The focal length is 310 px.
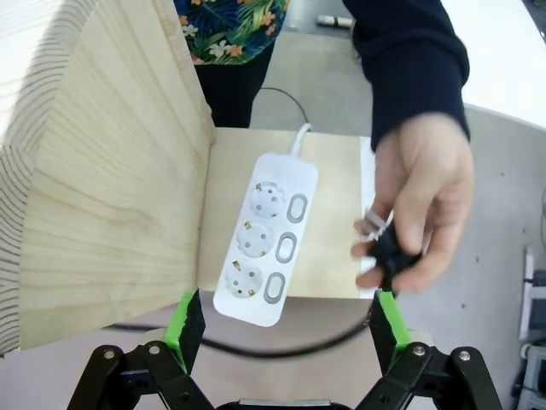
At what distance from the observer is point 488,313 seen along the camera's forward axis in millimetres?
1249

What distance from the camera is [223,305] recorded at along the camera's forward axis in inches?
11.61

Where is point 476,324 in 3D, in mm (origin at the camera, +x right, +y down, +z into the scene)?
(1009, 557, 1238)

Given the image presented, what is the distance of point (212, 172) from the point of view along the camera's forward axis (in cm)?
36.2

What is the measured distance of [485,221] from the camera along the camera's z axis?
1.342 meters

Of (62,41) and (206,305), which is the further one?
(206,305)

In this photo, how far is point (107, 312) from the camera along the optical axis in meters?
0.135

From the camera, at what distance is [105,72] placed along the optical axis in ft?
0.371

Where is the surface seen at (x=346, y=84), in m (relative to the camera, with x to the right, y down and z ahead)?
(0.372, -0.646, 1.458)

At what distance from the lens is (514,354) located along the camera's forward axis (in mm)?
1198

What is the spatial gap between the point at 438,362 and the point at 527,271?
181.6 cm

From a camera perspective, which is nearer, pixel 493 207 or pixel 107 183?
pixel 107 183

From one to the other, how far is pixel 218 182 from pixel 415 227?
0.786 ft

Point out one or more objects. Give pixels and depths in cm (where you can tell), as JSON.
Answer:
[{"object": "cord", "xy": [280, 353]}, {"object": "white power strip", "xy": [265, 248], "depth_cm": 30.8}, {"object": "small black plug", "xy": [392, 253]}]

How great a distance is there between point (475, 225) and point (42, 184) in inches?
65.69

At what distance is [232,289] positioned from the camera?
0.978 feet

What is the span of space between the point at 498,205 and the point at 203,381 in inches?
65.67

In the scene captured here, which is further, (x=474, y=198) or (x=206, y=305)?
(x=474, y=198)
